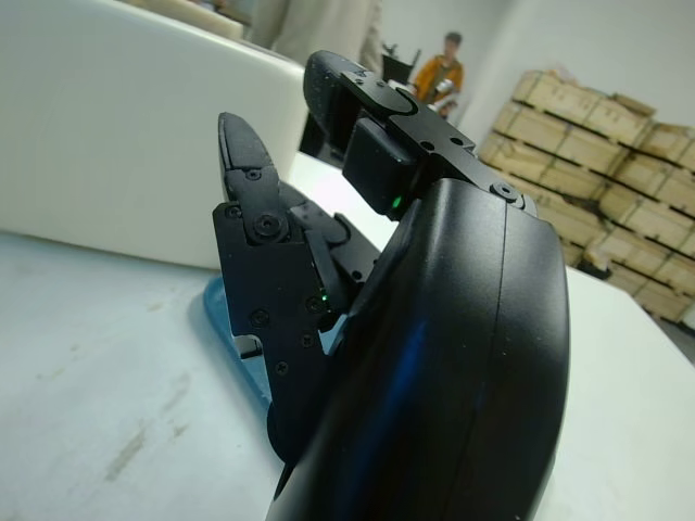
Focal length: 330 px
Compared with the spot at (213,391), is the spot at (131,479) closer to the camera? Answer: yes
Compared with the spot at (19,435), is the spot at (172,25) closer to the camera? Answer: no
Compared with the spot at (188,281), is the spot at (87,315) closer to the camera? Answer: yes
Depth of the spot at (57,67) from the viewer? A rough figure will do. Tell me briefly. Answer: It's roughly 18 cm from the lens.
